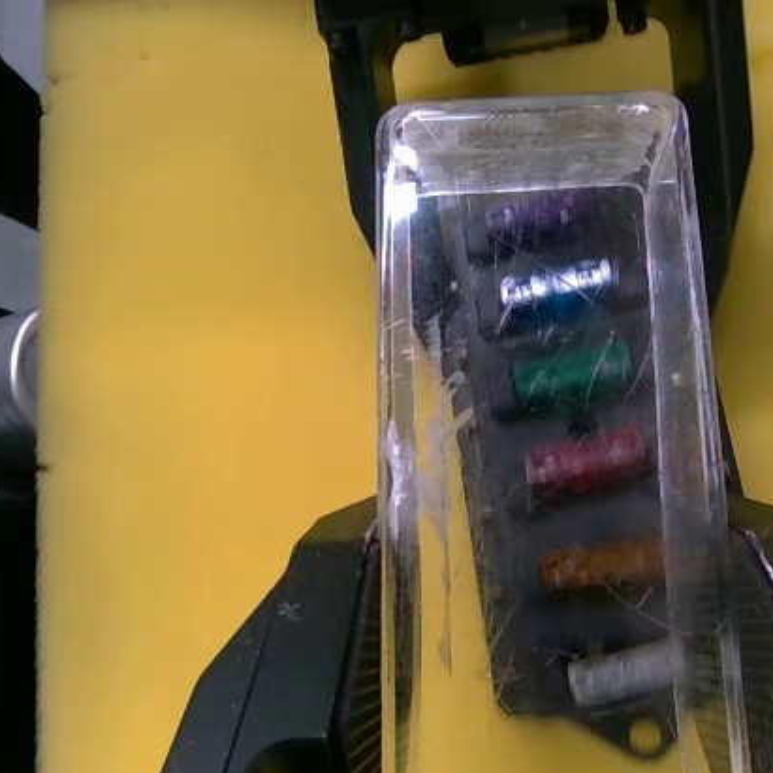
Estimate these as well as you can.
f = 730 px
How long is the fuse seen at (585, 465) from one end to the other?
Roughly 0.7 inches.
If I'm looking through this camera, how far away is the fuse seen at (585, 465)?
Roughly 4.0 inches.
